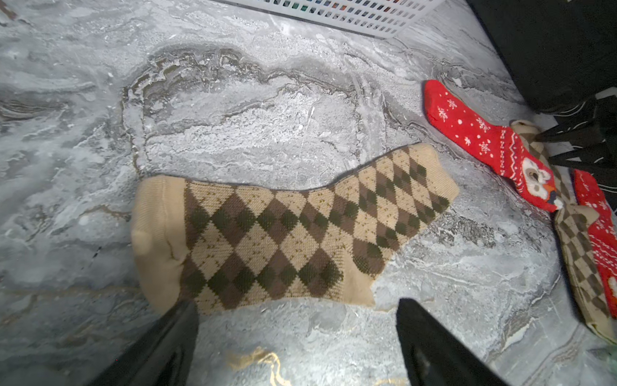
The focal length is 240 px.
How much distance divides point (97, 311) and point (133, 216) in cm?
4.9

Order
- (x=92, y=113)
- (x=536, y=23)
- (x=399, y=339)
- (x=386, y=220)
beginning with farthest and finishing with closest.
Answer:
(x=536, y=23), (x=386, y=220), (x=92, y=113), (x=399, y=339)

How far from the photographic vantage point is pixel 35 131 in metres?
0.14

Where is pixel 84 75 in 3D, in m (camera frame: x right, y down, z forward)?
(-0.155, -0.076, 0.158)

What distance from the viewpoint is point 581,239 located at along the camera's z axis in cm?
36.4

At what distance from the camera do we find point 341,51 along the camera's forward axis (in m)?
0.29

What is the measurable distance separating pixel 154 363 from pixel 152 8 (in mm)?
248

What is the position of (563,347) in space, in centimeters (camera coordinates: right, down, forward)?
(27.1, 15.4, 28.1)

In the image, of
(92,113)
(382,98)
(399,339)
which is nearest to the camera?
(399,339)

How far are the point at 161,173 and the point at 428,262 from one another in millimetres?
239

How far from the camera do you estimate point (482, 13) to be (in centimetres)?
51.1

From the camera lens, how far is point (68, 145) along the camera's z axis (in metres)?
0.14

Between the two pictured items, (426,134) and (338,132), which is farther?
(426,134)

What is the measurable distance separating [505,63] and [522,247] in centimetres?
38.8

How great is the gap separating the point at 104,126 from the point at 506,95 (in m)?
0.60

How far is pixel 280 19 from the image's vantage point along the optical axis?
26.1cm

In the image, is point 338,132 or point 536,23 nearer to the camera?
point 338,132

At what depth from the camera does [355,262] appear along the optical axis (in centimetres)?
19.7

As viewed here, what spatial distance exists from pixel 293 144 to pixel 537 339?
31.1 cm

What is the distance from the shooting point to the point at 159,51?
0.19 meters

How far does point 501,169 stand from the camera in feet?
1.11

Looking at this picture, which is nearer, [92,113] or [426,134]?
[92,113]

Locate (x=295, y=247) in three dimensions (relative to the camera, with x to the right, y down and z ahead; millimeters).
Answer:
(-10, 37, 183)
